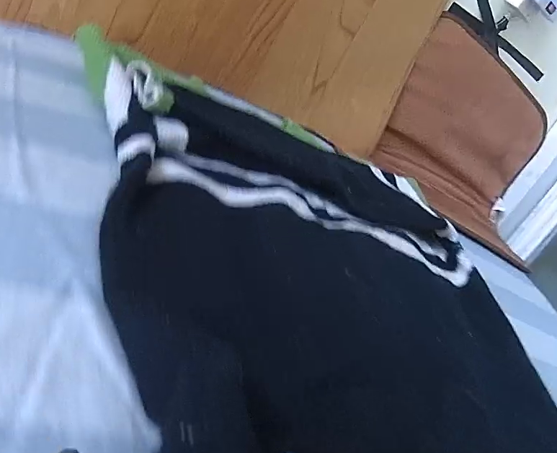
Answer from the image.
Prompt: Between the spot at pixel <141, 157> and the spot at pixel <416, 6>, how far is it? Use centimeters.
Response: 48.0cm

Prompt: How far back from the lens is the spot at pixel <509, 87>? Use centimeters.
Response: 74.2cm

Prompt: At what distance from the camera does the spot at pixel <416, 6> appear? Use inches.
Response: 24.4in

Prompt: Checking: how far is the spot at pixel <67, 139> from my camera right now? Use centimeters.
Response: 30.3cm

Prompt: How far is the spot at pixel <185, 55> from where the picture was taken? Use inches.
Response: 22.4in

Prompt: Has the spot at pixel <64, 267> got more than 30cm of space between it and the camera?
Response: no

